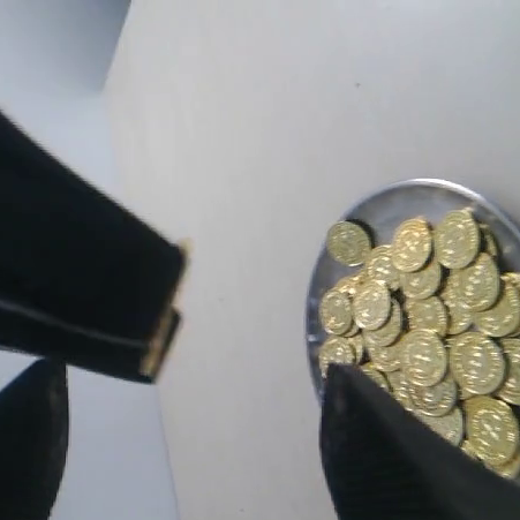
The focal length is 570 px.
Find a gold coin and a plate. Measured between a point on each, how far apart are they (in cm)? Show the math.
Gold coin: pixel (349, 242), depth ~ 41.4 cm
Plate: pixel (429, 198), depth ~ 35.4 cm
Difference across the image ~ 4.2 cm
Depth difference = 41.4 - 35.4 = 6.0 cm
Total distance = sqrt(difference across the image**2 + depth difference**2) = sqrt(4.2**2 + 6.0**2) = 7.3 cm
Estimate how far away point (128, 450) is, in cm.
70.4
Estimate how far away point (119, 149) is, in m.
0.96
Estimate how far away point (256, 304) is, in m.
0.55
